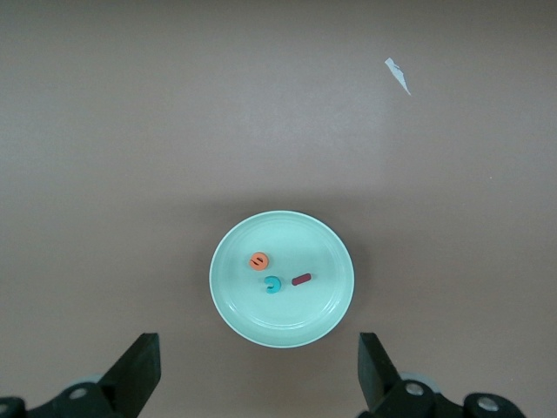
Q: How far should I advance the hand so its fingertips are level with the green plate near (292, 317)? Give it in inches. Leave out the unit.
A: 12.4
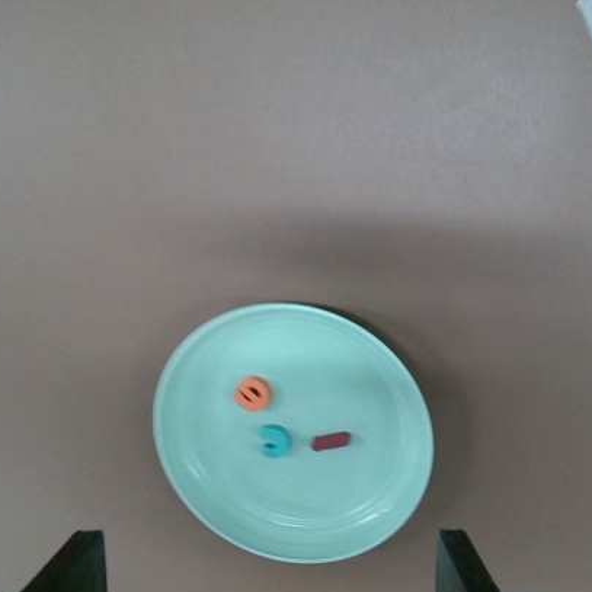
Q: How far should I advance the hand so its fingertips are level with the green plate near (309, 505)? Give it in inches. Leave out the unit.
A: 10.0
